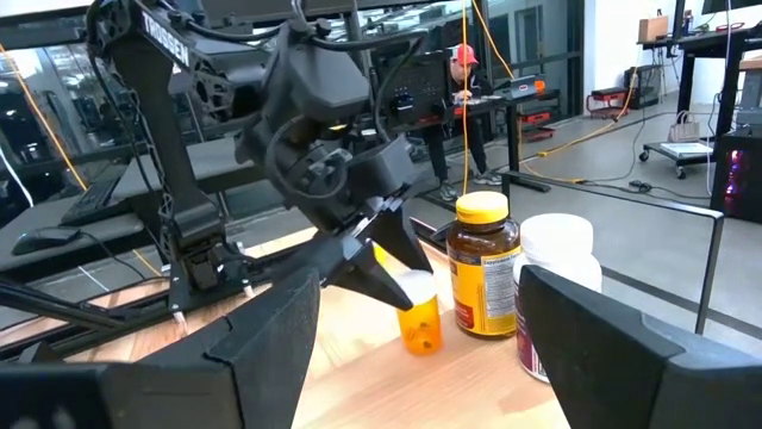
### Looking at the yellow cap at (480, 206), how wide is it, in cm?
Roughly 4.5 centimetres.

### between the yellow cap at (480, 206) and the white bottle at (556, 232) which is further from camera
The yellow cap is more distant.

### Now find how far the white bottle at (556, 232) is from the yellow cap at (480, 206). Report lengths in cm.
Roughly 7.7 centimetres.

